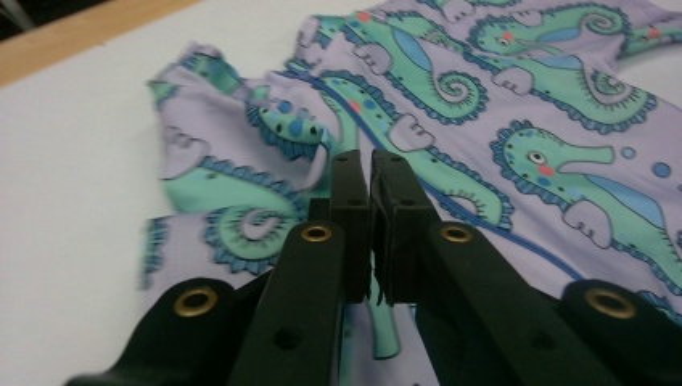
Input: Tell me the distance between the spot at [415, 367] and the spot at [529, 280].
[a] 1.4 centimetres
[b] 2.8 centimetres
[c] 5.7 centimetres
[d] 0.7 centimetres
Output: [c] 5.7 centimetres
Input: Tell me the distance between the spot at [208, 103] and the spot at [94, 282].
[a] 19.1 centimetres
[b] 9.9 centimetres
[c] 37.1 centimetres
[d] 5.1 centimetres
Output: [b] 9.9 centimetres
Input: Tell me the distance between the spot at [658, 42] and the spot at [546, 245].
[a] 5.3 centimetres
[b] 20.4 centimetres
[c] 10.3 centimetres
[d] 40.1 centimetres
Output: [b] 20.4 centimetres
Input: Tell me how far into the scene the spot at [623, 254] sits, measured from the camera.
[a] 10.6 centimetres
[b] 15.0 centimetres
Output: [b] 15.0 centimetres
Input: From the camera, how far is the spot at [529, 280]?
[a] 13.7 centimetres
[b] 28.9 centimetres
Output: [a] 13.7 centimetres
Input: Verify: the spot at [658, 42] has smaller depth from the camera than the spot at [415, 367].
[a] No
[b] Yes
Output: [a] No
